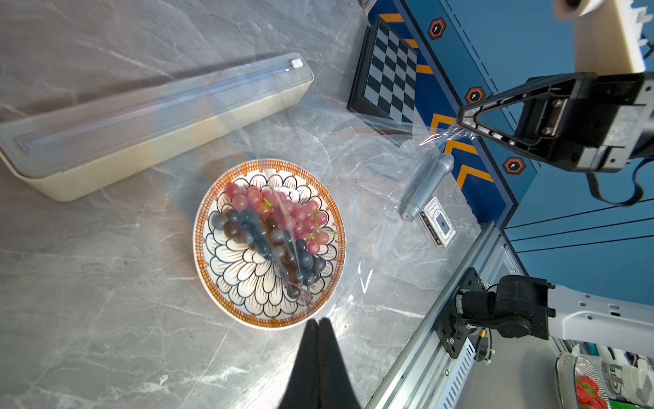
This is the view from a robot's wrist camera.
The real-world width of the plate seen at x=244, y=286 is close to 19.7 cm.
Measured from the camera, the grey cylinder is 54.2 cm away.
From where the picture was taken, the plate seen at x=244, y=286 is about 27.9 cm away.
